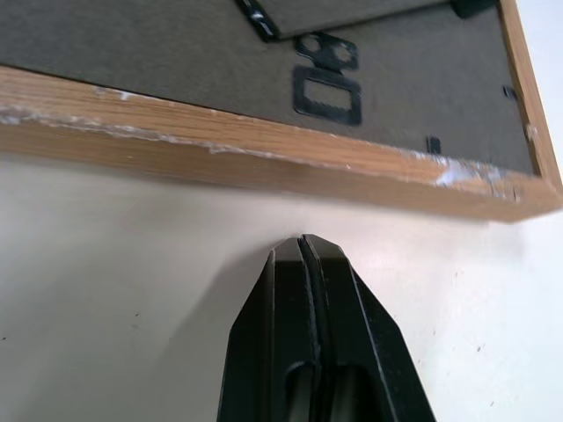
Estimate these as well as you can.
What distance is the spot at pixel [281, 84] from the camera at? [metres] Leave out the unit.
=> 0.098
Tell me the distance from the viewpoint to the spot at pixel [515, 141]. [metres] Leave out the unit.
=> 0.131
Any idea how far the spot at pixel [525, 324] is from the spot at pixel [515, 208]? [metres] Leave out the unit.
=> 0.047
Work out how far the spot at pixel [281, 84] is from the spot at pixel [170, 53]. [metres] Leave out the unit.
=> 0.031
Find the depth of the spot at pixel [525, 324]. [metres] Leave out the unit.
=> 0.132
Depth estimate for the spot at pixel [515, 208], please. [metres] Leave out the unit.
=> 0.121
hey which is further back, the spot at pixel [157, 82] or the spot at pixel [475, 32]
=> spot at pixel [475, 32]
